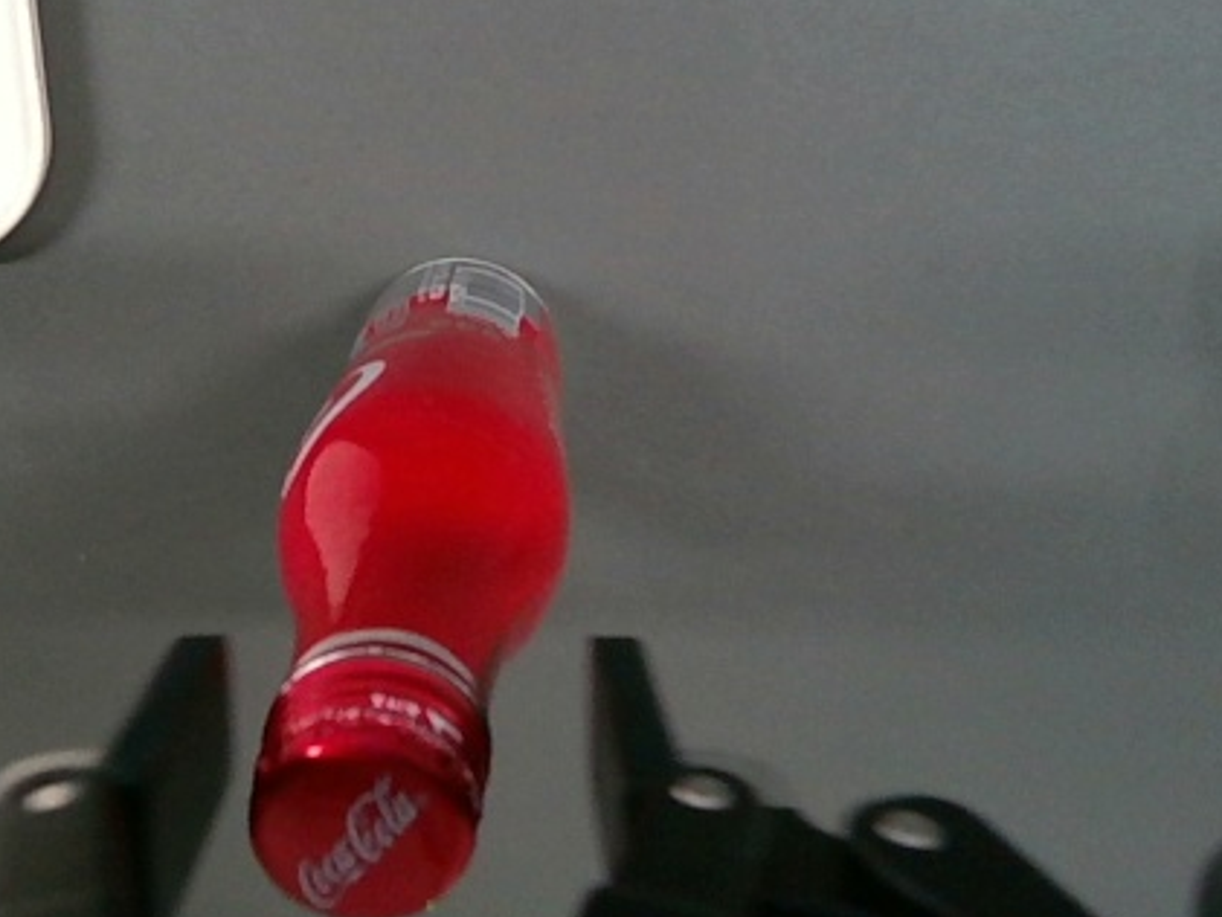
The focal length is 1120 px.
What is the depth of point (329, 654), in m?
0.13
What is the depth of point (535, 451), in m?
0.18
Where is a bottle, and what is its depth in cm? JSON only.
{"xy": [422, 526], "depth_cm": 15.9}
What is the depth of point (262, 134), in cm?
28.0
